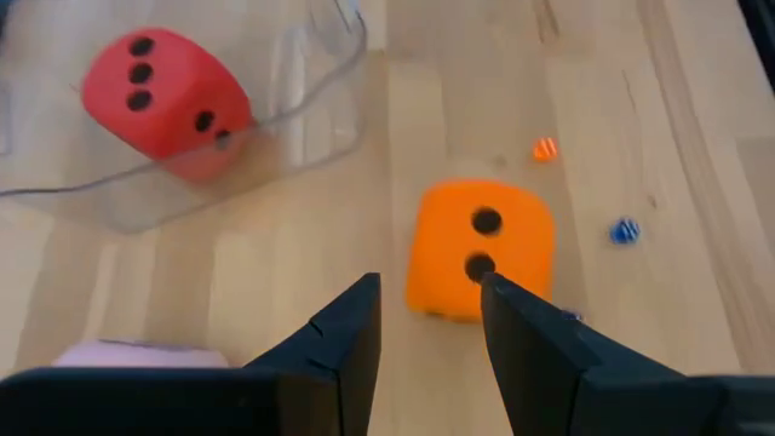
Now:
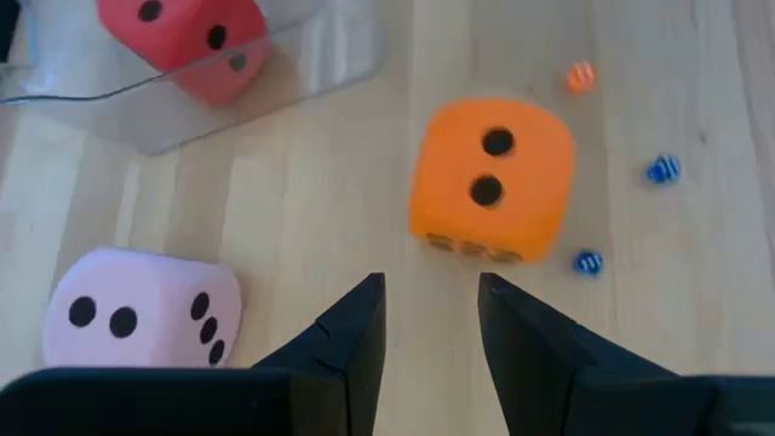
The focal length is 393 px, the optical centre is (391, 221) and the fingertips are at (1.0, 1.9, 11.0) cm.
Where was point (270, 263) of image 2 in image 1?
[260, 342]
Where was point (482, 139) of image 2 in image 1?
[472, 220]
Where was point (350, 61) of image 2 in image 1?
[334, 141]
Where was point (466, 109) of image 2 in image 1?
[455, 191]
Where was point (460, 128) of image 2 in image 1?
[452, 209]
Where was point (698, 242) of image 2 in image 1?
[663, 297]
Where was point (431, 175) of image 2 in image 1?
[428, 254]
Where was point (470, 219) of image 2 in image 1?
[466, 295]
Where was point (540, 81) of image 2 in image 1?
[510, 153]
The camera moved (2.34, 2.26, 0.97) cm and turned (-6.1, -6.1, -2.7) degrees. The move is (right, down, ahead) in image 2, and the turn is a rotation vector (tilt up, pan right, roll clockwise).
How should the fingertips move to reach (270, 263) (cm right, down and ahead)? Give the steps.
Match in image 1: (260, 342)
Lens distortion: small
Without the rotation = (260, 342) rotated by (6.1, 6.1, 2.7) degrees = (303, 290)
Shift in x = 303 - 270 = 33 px
Pixels from centre = 303 - 391 = -88 px
Depth = (focal length * move right - pixels from centre * move ahead) / shift = (393 * 2.34 - (-88) * 0.97) / 33 = (919.62 - (-85.36)) / 33 = 1004.98 / 33 = 30.5 cm
Right of the camera = (x - centre x) * depth / focal length = (270 - 391) * 30.5 / 393 = -9.4 cm
Down from the camera = (y - centre y) * depth / focal length = (263 - 221) * 30.5 / 393 = 3.3 cm
Offset = (right, down, depth) - fingertips = (-9.4, 3.3, 30.5) - (1.0, 1.9, 11.0) = (-10.4, 1.4, 19.5) cm
Would closing now pinch that exact spot? no
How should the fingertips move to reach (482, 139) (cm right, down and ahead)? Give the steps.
Match in image 1: (472, 220)
Lens distortion: small
Without the rotation = (472, 220) rotated by (6.1, 6.1, 2.7) degrees = (518, 182)
Shift in y = 182 - 139 = 43 px
Pixels from centre = 182 - 221 = -39 px
Depth = (focal length * move down - pixels from centre * move ahead) / shift = (393 * 2.26 - (-39) * 0.97) / 43 = (888.18 - (-37.83)) / 43 = 926.01 / 43 = 21.5 cm
Right of the camera = (x - centre x) * depth / focal length = (482 - 391) * 21.5 / 393 = 5.0 cm
Down from the camera = (y - centre y) * depth / focal length = (139 - 221) * 21.5 / 393 = -4.5 cm
Offset = (right, down, depth) - fingertips = (5.0, -4.5, 21.5) - (1.0, 1.9, 11.0) = (4.0, -6.4, 10.5) cm
Would closing now pinch that exact spot? no
